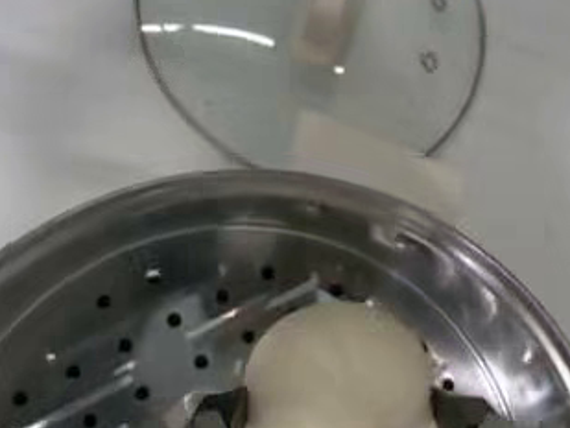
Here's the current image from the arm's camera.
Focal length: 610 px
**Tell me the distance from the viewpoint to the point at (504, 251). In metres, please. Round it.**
0.47 meters.

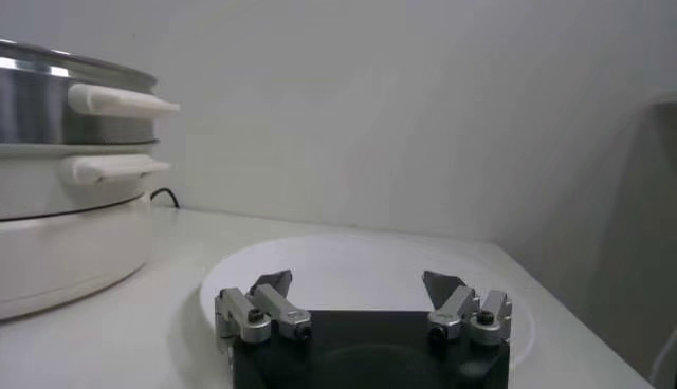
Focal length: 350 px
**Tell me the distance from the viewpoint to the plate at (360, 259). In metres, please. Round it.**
0.46 meters.

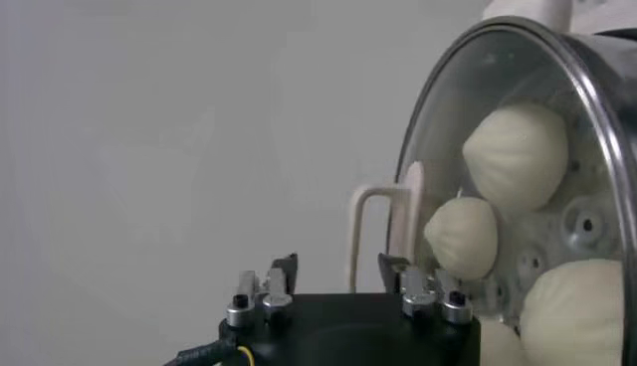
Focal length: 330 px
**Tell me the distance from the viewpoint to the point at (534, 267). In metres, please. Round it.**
0.23 meters.

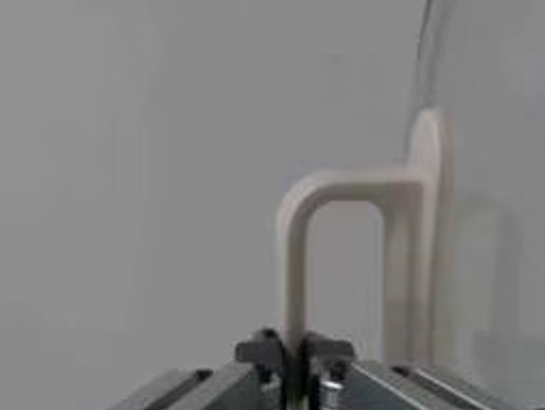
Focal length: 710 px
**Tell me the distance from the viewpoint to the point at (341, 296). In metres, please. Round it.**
0.57 meters.

